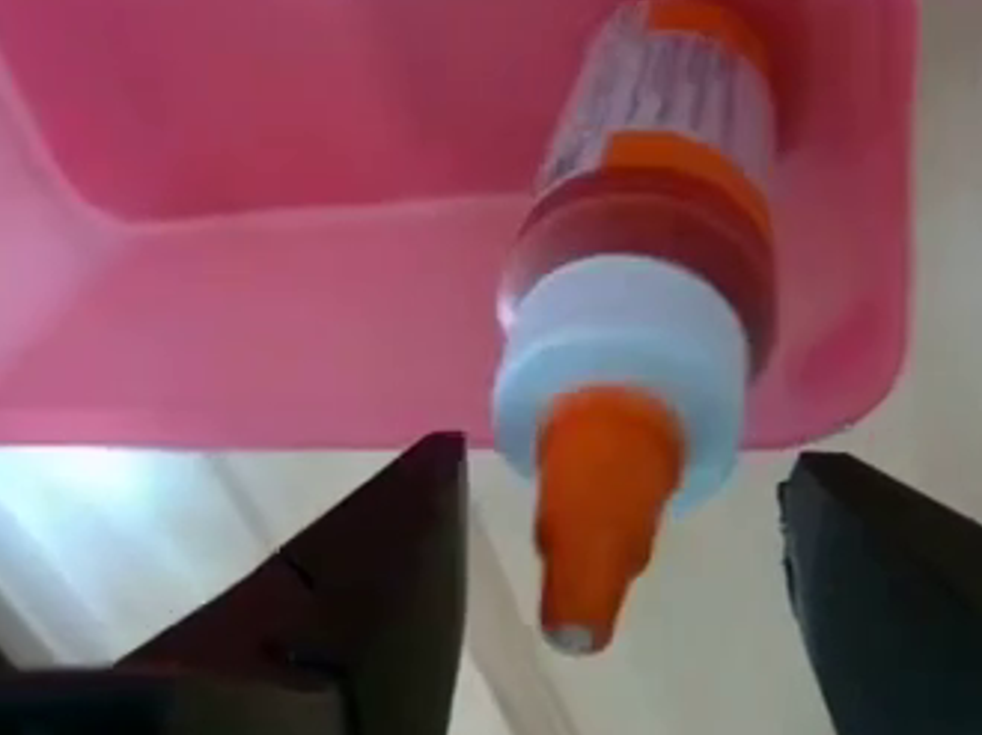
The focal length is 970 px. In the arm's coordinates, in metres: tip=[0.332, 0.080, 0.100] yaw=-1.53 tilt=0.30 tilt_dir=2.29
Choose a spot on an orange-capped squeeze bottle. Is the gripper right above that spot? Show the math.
Orange-capped squeeze bottle: pixel (629, 278)
Going straight down, the gripper lands at: (638, 481)
Error right in the image ≈ -0.002 m
Error up in the image ≈ 0.024 m
Image right, in the arm's axes = (cos(yaw), sin(yaw)) = (cos(-1.53), sin(-1.53)) = (0.041, -0.999)
Image up, in the arm's axes = (-sin(yaw), cos(yaw)) = (0.999, 0.041)
Move = error right * image right + error up * image up = -0.002 * (0.041, -0.999) + 0.024 * (0.999, 0.041) = (0.024, 0.003) m
Goal = tip + move = (0.332, 0.080) + (0.024, 0.003) = (0.356, 0.083) m
Length of the move = sqrt(0.024^2 + 0.003^2) = 0.024 m
Lined up (within 0.02 m)? 0.024 >= 0.02, so no
